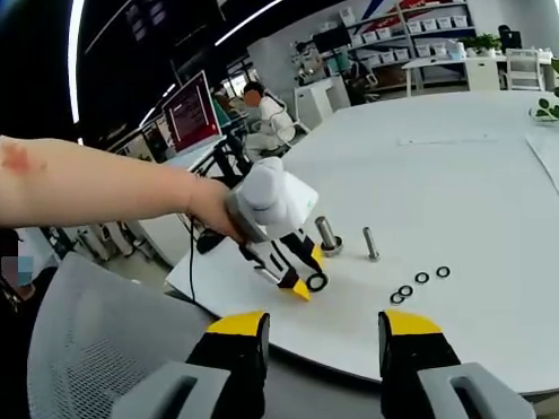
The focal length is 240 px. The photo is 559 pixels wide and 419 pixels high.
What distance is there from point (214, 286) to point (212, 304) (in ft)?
0.16

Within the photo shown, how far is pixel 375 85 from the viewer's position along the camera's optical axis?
12.891 feet

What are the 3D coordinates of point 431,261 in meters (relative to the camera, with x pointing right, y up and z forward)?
(0.205, -0.072, 0.272)

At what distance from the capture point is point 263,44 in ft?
15.04

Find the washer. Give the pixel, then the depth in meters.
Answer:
(317, 281), 0.347 meters

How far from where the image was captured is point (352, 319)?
0.27m

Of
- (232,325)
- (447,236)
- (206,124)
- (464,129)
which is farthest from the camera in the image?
(206,124)

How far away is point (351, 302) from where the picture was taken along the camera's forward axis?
0.29m

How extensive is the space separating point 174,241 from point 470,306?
2.25m

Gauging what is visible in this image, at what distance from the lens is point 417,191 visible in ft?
1.32

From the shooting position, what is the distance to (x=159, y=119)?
4.53 metres

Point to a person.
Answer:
(271, 114)

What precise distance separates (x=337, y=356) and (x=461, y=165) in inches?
17.67

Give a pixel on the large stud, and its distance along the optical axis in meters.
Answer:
[329,235], 0.363 meters

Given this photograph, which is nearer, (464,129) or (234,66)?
(464,129)

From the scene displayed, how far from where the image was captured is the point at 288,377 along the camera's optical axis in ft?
0.80

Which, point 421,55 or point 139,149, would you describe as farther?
point 139,149

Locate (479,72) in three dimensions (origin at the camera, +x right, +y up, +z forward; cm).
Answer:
(218.1, 158.4, 163.4)

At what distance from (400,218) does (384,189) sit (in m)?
0.11

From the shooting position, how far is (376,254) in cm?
32.5
